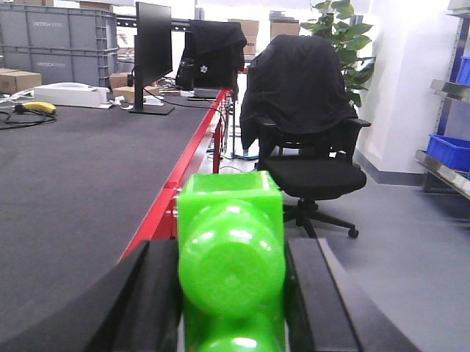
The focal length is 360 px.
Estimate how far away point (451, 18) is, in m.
2.462
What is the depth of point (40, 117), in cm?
146.8
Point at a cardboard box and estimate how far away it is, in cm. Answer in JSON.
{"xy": [13, 81], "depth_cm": 181.0}
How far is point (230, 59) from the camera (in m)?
2.389
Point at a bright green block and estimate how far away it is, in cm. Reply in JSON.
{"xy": [230, 225], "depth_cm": 9.1}
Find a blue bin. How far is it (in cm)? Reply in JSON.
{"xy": [451, 150], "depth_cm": 237.2}
